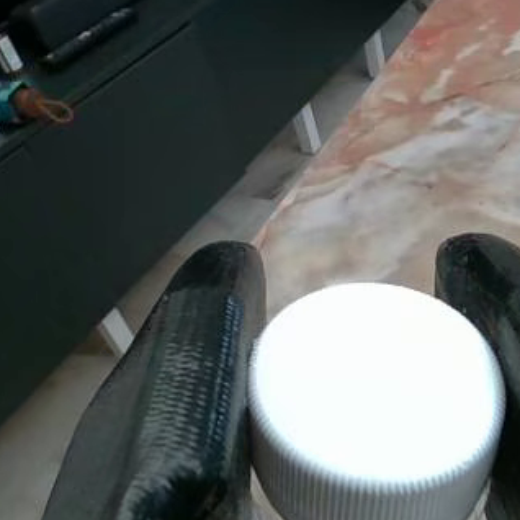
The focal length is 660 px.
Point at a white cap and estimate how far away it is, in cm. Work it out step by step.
Position in the image: (378, 385)
Endpoints: (252, 421), (501, 421)
Size in pixels = 501 - 252 = 249 px
True size: about 2.5 cm
Depth = focal length * true size / size in pixels = 660 * 2.5 / 249 = 6.6 cm
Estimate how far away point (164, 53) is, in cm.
104.2
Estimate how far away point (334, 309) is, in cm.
7.7
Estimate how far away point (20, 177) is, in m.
0.883
